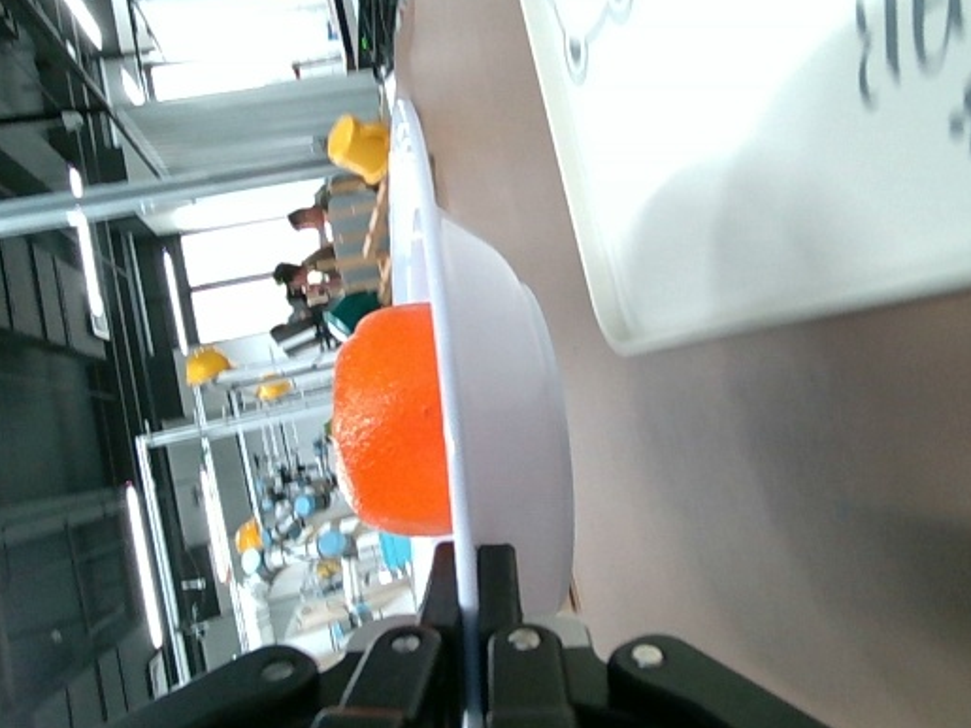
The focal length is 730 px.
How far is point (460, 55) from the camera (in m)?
0.692
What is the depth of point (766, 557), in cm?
32.6
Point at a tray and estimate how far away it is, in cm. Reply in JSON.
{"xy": [826, 66], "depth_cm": 22.4}
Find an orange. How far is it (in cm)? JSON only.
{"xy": [393, 421], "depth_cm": 19.4}
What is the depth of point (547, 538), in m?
0.168
